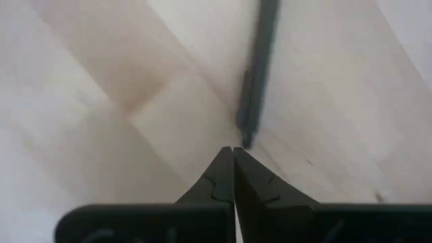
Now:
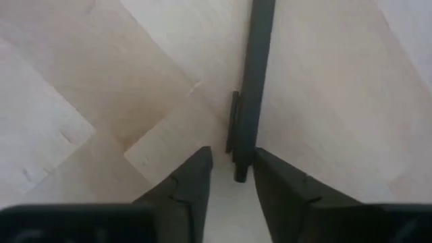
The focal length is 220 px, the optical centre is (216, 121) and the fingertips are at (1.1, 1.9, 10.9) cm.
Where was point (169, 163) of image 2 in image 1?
[171, 128]
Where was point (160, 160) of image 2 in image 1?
[162, 125]
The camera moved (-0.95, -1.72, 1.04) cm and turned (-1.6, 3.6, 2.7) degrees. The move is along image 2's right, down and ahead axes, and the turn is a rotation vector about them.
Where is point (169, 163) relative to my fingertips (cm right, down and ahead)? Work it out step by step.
Match in image 1: (171, 128)
Lens distortion: small
With the camera's turn undone = (171, 128) rotated by (1.6, -3.6, -2.7) degrees = (157, 124)
Shift in y = 124 - 163 = -39 px
Pixels from centre = 124 - 121 = 3 px
Depth = (focal length · move down - pixels from centre · move ahead) / shift = (220 · (-1.72) - 3 · 1.04) / (-39) = (-378.4 - 3.12) / (-39) = -381.52 / (-39) = 9.8 cm
Right of the camera = (x - centre x) · depth / focal length = (169 - 216) · 9.8 / 220 = -2.1 cm
Down from the camera = (y - centre y) · depth / focal length = (163 - 121) · 9.8 / 220 = 1.9 cm
From the fingertips = (right, down, depth) - fingertips = (-2.1, 1.9, 9.8) - (1.1, 1.9, 10.9) = (-3.2, 0.0, -1.1) cm
If I closed now, would that point be between the fingertips? maybe
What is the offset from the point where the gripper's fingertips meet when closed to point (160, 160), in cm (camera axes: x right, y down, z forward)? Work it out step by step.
Match in image 1: (162, 125)
Lens distortion: small
With the camera's turn undone = (162, 125) rotated by (1.6, -3.6, -2.7) degrees = (147, 122)
Shift in y = 122 - 160 = -38 px
Pixels from centre = 122 - 121 = 1 px
Depth = (focal length · move down - pixels from centre · move ahead) / shift = (220 · (-1.72) - 1 · 1.04) / (-38) = (-378.4 - 1.04) / (-38) = -379.44 / (-38) = 10.0 cm
Right of the camera = (x - centre x) · depth / focal length = (160 - 216) · 10.0 / 220 = -2.5 cm
Down from the camera = (y - centre y) · depth / focal length = (160 - 121) · 10.0 / 220 = 1.8 cm
From the fingertips = (right, down, depth) - fingertips = (-2.5, 1.8, 10.0) - (1.1, 1.9, 10.9) = (-3.6, -0.1, -0.9) cm
If I closed now, would that point be between the fingertips? maybe
